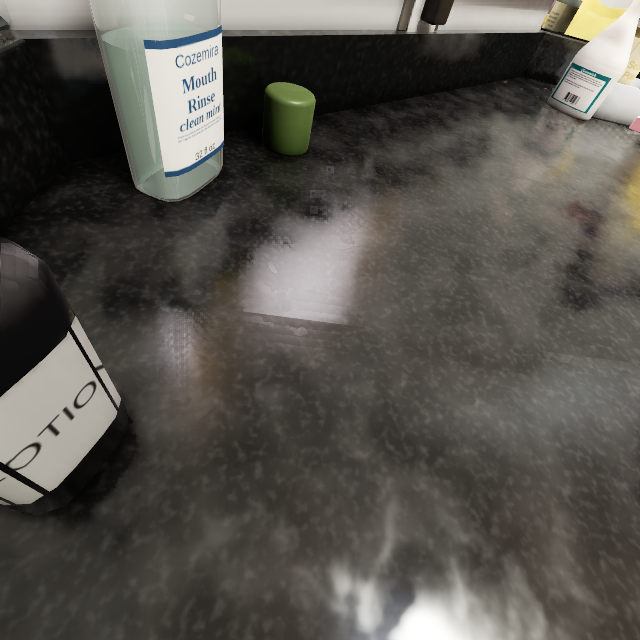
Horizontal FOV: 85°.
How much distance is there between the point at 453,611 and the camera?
0.582 ft

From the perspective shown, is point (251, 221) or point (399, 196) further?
point (399, 196)

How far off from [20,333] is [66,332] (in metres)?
0.019

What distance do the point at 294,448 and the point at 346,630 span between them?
3.48 inches

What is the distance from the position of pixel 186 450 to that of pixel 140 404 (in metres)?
0.042

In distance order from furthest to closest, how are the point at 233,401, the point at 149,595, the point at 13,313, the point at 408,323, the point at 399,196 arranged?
the point at 399,196, the point at 408,323, the point at 233,401, the point at 149,595, the point at 13,313

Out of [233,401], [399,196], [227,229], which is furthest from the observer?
[399,196]

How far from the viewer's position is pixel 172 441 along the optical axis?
0.203m

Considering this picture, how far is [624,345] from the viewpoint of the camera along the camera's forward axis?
1.095 feet

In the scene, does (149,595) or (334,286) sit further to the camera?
(334,286)

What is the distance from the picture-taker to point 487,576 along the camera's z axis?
190 mm

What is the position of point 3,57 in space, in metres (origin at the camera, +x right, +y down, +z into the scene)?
(-0.231, -0.192, 0.255)

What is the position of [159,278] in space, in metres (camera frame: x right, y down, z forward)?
(-0.127, -0.033, 0.277)

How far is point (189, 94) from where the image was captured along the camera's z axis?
0.283 metres

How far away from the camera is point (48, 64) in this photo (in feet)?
0.954

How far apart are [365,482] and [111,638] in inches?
5.37

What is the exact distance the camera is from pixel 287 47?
1.411 feet

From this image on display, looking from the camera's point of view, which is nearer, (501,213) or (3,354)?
(3,354)

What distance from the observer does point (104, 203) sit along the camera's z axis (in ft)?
1.049

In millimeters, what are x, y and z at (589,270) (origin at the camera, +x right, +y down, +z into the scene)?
(314, -58, 406)

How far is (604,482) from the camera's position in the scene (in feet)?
0.784

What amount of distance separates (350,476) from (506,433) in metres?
0.122

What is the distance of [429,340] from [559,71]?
44.69 inches
